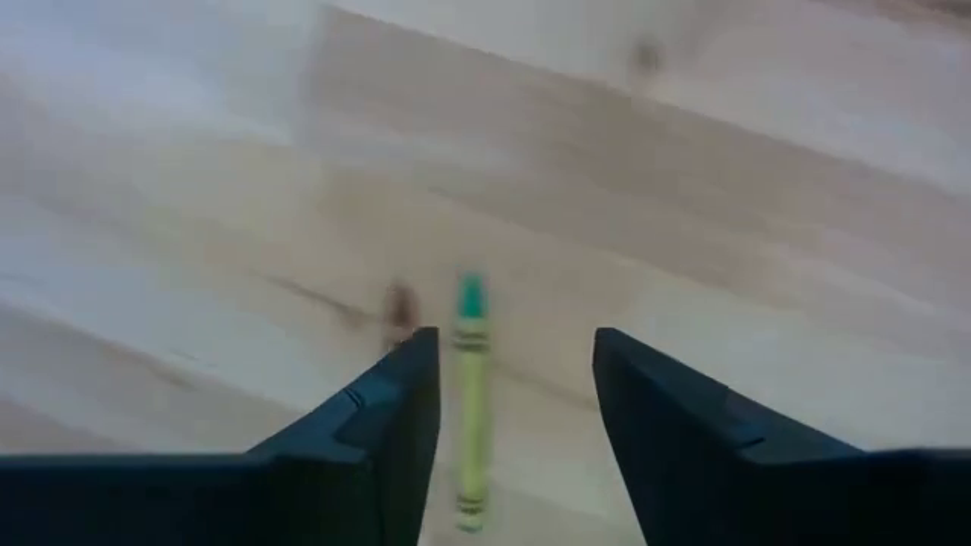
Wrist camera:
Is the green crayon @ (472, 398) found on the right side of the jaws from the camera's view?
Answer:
No
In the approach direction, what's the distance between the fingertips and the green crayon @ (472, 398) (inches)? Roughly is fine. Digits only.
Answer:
2
